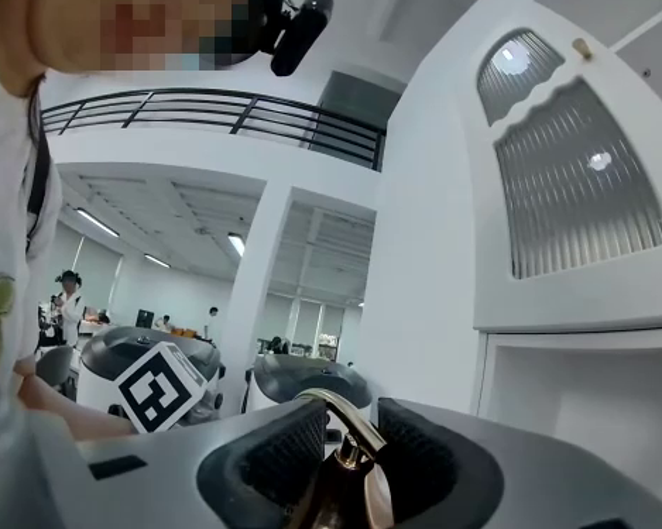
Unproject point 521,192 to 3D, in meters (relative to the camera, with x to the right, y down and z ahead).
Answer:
(0.251, -0.107, 0.220)

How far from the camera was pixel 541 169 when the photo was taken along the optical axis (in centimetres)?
19.2

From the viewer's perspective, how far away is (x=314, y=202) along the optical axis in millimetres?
1978

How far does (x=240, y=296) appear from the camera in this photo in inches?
57.73

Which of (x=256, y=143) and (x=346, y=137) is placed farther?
(x=346, y=137)

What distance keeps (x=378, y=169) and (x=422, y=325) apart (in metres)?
1.945

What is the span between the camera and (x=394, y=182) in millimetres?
1631

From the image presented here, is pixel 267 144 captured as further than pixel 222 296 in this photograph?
No

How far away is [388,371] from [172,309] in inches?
260.38

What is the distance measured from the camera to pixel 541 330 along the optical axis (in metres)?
0.156

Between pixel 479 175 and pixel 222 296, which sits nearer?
pixel 479 175

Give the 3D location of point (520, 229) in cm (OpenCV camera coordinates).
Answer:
(23.7, -5.3, 21.2)

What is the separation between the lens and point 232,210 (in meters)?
2.814

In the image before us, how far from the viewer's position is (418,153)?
1284mm

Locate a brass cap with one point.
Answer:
(350, 454)

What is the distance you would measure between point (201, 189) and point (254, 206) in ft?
2.313

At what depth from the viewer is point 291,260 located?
3.818 metres

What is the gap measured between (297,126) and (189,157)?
47.46 inches
